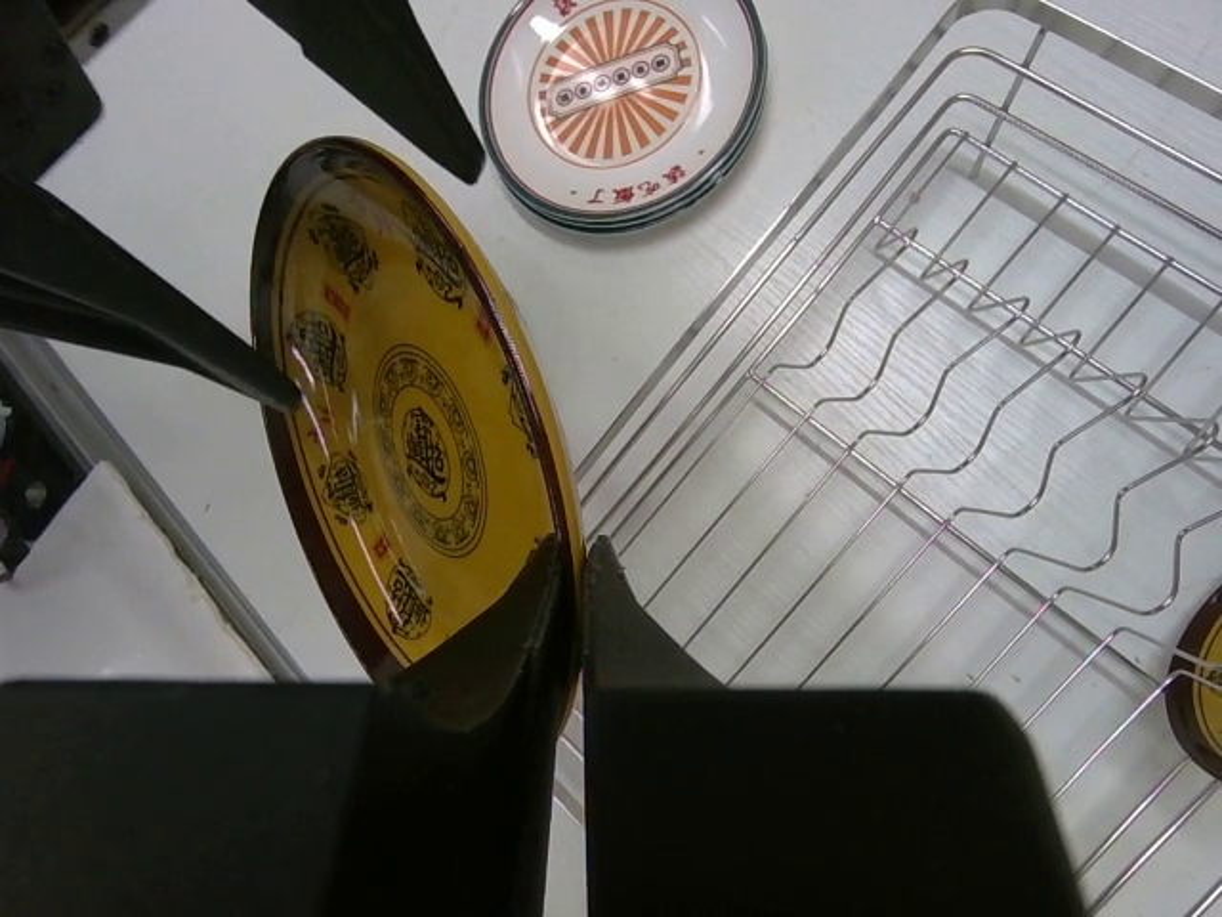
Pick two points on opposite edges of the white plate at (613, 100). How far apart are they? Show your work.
Real span ≈ 17.5 cm
Opposite edges: (482, 110), (757, 110)
Span in the image = 757 - 482 = 275 px
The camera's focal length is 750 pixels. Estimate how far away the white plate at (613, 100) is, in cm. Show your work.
Depth = focal length * real span / span in the image = 750 * 17.5 / 275 = 47.7 cm
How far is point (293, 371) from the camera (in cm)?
22.2
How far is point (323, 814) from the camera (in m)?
0.030
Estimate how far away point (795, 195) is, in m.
0.442
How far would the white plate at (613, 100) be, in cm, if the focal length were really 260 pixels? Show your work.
Depth = focal length * real span / span in the image = 260 * 17.5 / 275 = 16.5 cm
